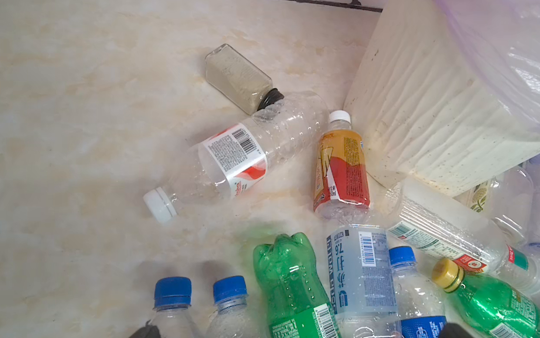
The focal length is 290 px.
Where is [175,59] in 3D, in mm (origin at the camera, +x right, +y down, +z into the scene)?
(-128, -142, 425)

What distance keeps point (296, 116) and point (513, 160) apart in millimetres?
229

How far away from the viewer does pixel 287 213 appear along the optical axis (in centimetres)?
34.5

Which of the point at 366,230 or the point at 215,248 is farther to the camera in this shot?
the point at 215,248

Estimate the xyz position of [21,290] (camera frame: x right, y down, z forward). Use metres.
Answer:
(-0.215, 0.100, 0.272)

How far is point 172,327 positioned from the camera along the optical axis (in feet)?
0.78

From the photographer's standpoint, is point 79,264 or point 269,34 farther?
point 269,34

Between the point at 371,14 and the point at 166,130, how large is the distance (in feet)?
1.49

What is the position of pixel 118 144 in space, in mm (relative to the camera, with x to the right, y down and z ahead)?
(-170, -26, 352)

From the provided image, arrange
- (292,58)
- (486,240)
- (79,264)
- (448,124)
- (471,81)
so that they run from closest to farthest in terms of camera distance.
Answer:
(471,81), (448,124), (79,264), (486,240), (292,58)

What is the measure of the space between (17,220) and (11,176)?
0.154 feet

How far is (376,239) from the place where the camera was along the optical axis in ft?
0.94

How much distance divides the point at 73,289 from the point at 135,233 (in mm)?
66

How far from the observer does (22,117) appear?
0.35 m

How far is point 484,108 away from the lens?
230mm

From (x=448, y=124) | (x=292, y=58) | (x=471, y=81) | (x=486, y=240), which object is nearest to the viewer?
(x=471, y=81)

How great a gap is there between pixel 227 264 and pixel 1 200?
8.77 inches

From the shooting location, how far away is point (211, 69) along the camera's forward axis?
15.45 inches

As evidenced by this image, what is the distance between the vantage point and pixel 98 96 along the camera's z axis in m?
0.38

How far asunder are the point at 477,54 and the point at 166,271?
31.8cm

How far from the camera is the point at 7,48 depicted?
388 mm

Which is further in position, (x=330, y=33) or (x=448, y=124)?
(x=330, y=33)

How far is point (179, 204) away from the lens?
11.82 inches
